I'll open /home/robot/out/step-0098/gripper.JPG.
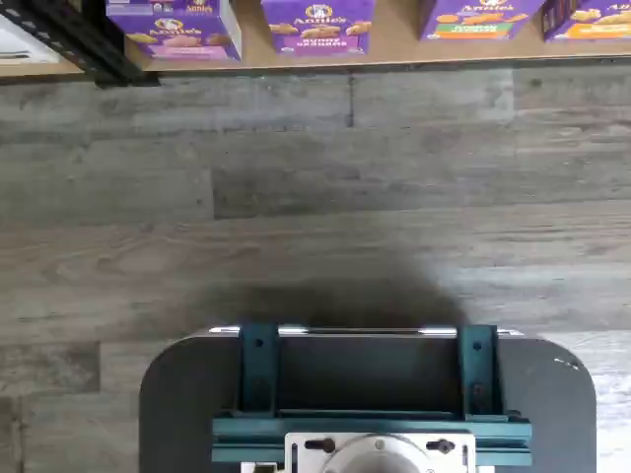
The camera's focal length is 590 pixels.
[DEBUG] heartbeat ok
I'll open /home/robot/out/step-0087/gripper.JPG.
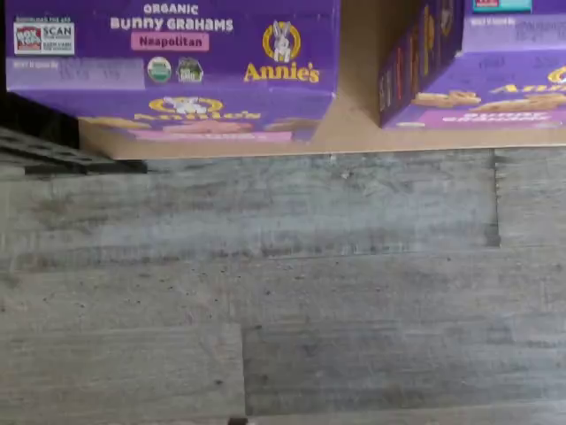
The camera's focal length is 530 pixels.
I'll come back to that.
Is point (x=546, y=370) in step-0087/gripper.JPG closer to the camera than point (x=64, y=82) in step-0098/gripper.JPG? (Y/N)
Y.
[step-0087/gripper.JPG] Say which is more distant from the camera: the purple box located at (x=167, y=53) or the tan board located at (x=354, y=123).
tan board
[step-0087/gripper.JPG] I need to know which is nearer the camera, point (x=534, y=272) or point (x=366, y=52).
point (x=366, y=52)
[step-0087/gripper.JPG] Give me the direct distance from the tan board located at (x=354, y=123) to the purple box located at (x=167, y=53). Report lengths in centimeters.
22.6
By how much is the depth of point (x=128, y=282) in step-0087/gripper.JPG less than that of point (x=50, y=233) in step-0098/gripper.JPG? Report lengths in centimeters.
50.7
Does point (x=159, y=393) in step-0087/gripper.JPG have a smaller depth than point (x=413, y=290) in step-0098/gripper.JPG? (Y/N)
Y.
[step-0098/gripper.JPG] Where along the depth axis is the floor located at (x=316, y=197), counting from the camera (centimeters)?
98.6
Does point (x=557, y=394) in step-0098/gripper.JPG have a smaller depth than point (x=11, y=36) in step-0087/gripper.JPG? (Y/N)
N.
